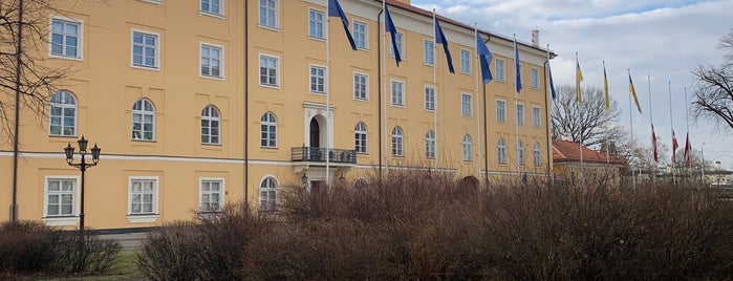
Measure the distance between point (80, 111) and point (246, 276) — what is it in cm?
2100

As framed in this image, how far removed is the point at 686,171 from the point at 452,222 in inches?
178

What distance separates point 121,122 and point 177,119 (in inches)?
103

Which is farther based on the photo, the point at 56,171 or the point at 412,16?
the point at 412,16

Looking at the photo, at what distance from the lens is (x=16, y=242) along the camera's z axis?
1390 centimetres

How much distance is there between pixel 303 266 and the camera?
886 cm

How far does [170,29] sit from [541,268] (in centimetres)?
2633

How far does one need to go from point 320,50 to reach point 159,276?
2664 cm

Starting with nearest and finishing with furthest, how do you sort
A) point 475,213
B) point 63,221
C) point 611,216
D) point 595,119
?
point 611,216, point 475,213, point 63,221, point 595,119

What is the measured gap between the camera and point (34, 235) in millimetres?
14516

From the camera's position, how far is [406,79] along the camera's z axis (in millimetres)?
42062

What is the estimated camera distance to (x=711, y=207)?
896cm

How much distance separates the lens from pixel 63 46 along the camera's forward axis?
27906mm

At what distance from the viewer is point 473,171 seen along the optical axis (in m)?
46.7

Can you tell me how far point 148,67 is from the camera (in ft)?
98.8

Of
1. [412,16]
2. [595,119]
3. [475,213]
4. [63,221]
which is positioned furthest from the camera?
[595,119]

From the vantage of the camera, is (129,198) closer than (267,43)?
Yes

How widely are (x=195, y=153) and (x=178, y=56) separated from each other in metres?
4.51

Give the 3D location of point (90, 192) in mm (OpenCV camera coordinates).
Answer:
(-11248, 2117, 27922)

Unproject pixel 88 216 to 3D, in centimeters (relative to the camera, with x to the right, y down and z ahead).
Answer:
(-1128, 309, 2780)

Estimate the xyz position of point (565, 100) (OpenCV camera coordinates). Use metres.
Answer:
(21.12, -4.28, 72.56)

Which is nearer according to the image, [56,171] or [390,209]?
[390,209]

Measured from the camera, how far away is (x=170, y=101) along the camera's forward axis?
101 feet
